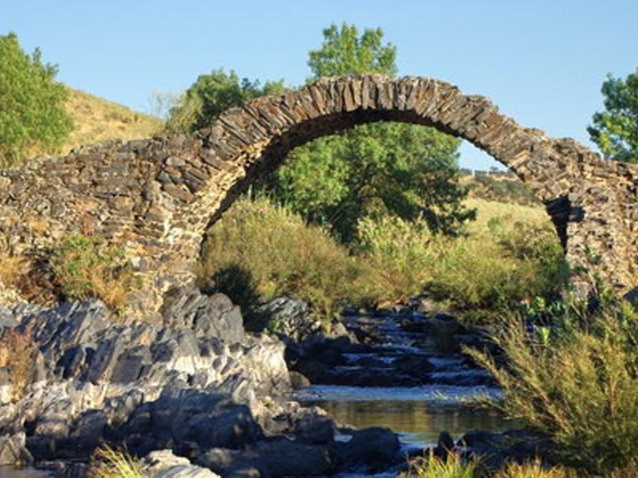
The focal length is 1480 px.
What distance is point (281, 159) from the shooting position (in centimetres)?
2388

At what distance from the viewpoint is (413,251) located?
33.1 m

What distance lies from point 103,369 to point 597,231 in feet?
24.4

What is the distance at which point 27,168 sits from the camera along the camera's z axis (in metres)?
22.2

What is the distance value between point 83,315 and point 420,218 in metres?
20.3

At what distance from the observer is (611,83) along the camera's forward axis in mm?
47280

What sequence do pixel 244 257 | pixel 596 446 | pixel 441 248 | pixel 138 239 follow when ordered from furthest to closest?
pixel 441 248
pixel 244 257
pixel 138 239
pixel 596 446

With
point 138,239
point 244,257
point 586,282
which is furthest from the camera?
point 244,257

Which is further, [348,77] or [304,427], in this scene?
[348,77]

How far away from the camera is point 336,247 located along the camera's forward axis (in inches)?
1171

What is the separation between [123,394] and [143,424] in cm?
136

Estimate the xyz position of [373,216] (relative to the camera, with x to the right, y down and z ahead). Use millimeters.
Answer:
(1498, -608, 40487)

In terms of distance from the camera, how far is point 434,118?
20.8m

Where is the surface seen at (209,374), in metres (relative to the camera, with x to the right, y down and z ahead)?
(-1.28, 1.58, 17.30)

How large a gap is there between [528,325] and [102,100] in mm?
56122

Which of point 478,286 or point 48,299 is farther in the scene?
point 478,286

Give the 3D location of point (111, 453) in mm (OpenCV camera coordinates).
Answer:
(-1630, 1681, 11658)

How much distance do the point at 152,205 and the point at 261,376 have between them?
4100 mm

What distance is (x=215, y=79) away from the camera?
155 feet

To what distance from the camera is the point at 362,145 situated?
135 ft

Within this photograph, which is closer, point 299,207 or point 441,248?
point 441,248

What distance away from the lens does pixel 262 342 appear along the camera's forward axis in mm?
20369

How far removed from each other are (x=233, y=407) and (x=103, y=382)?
8.74 feet
